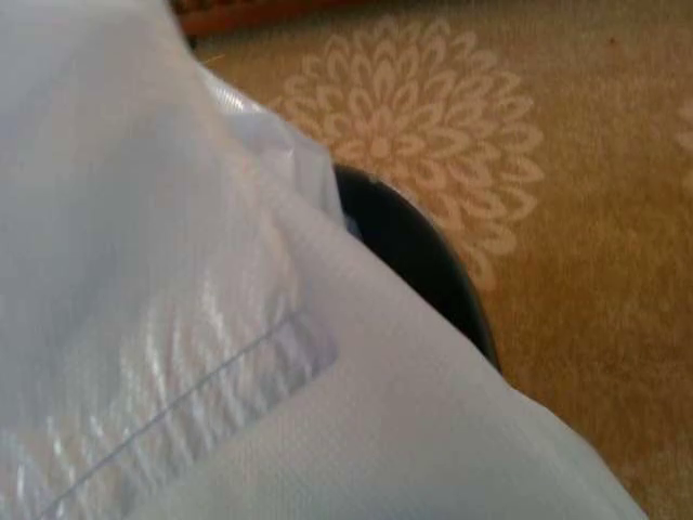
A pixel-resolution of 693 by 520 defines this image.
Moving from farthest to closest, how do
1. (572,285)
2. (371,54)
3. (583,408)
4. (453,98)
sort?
1. (371,54)
2. (453,98)
3. (572,285)
4. (583,408)

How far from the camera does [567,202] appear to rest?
436 millimetres

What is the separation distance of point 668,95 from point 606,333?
26.9 cm

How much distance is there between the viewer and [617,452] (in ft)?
1.11

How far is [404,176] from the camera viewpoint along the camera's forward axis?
50.5 cm

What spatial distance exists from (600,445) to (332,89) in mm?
518

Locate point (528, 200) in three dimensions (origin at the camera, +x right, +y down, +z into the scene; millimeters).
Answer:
(228, -63, 448)

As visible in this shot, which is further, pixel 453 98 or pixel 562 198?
pixel 453 98

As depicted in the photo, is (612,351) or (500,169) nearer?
(612,351)

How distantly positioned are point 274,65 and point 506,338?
52.8cm

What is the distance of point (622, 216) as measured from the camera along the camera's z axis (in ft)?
1.36

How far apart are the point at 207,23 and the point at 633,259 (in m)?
0.65

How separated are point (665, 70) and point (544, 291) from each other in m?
0.30

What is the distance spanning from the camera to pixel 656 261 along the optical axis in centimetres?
38.8

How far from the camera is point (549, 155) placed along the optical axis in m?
0.46

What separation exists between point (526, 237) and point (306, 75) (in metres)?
0.42

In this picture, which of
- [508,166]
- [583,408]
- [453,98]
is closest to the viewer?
[583,408]

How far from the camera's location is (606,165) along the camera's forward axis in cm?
44.0

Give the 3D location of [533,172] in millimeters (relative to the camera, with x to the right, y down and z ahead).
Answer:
(240, -92, 461)

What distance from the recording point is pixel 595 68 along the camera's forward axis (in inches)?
19.45

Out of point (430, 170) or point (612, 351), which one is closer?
point (612, 351)

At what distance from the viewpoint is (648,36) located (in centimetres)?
49.2

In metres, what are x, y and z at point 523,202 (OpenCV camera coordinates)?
(0.221, -0.062, 0.449)
